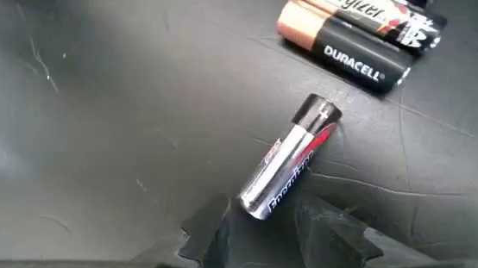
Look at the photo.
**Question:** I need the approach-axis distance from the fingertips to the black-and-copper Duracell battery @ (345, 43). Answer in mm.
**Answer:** Still 7 mm.

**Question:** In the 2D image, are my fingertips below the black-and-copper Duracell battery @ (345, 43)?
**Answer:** Yes.

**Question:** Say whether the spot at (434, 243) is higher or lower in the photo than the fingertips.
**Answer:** The spot at (434, 243) is lower in the photo.

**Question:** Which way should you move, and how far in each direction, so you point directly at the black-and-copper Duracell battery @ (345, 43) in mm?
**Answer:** Roughly 28 mm right and 59 mm up.

